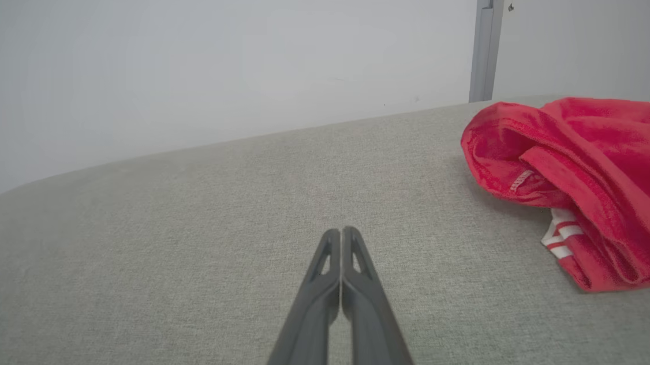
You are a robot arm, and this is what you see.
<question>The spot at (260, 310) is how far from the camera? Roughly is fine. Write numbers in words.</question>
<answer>Eight inches.</answer>
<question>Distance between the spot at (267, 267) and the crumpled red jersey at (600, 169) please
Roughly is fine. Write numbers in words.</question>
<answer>Nine inches.</answer>
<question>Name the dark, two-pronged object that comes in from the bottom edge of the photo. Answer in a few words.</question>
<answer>A robot gripper</answer>
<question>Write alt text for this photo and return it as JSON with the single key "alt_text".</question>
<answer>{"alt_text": "A gripper with closed fingers points across a grey surface, with a crumpled red garment with white stripes on the right and a pale wall behind."}</answer>
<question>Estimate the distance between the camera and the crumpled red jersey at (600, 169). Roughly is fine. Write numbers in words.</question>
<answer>Six inches.</answer>
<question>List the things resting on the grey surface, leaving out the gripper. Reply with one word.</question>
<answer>Clothing</answer>
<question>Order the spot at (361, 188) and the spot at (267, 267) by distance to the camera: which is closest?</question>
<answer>The spot at (267, 267).</answer>
